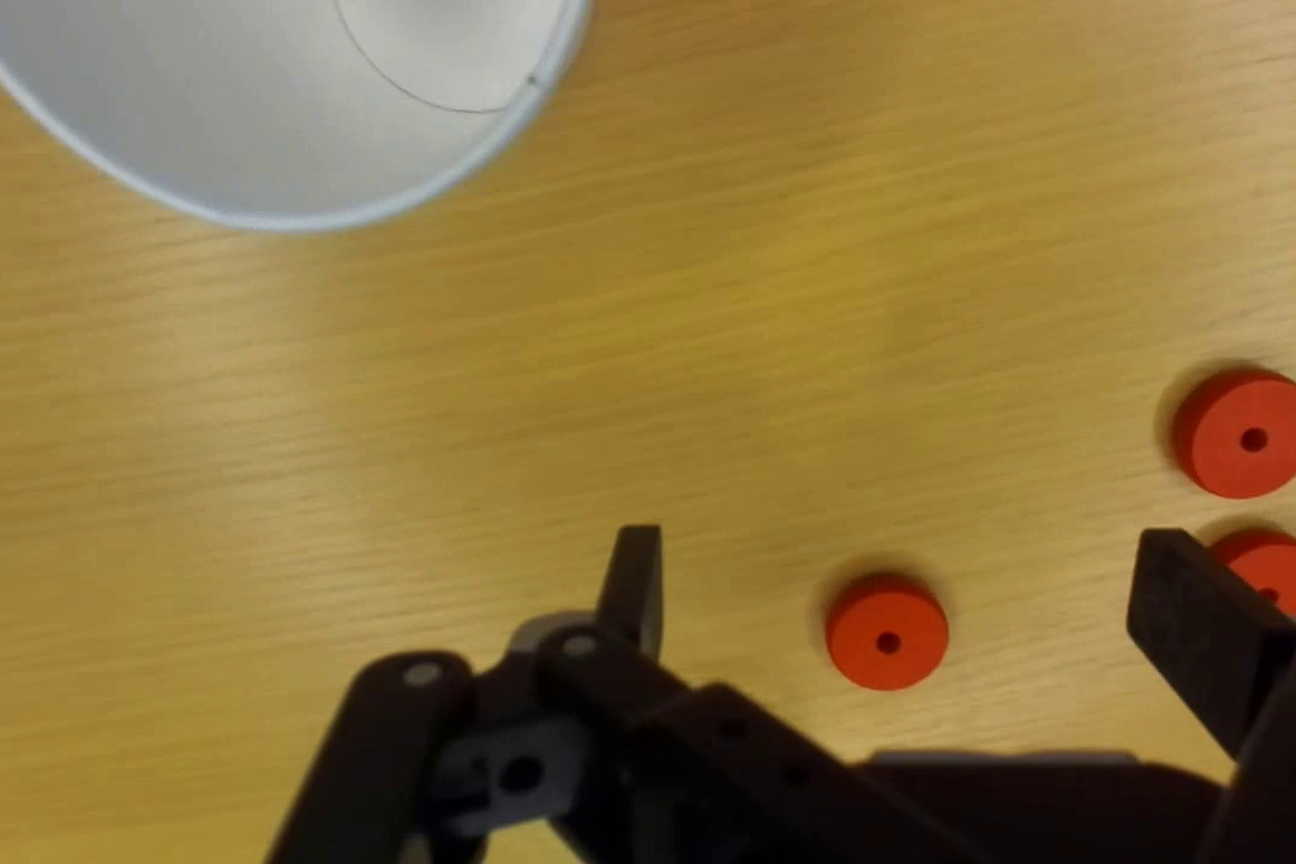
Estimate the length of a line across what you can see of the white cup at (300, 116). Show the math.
True size ≈ 6.9 cm
Edges: (31, 116), (533, 116)
Size in the image = 533 - 31 = 502 px
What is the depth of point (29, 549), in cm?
25.9
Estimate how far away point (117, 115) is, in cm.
13.0
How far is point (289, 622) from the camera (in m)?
0.270
